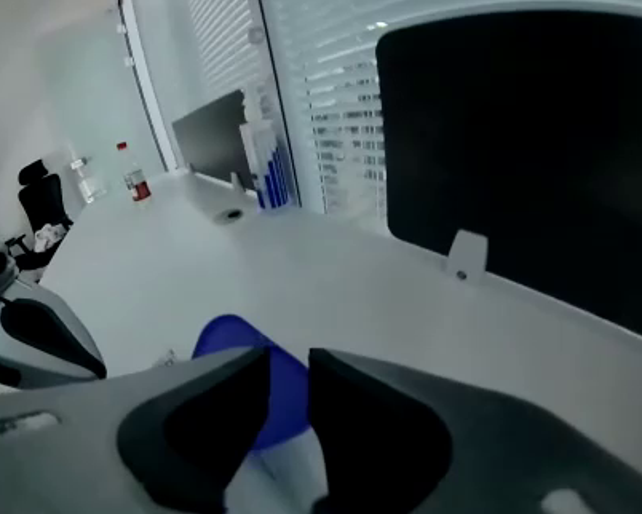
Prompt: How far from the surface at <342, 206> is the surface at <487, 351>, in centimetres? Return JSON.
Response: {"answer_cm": 27.9}

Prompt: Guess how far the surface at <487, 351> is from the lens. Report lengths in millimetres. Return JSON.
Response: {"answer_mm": 182}

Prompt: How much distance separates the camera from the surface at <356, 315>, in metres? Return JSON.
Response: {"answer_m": 0.239}

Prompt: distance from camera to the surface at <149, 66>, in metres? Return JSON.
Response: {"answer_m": 0.813}

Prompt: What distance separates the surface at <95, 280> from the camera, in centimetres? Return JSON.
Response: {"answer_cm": 33.4}

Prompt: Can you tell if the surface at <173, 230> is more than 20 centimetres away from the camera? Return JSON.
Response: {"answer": true}

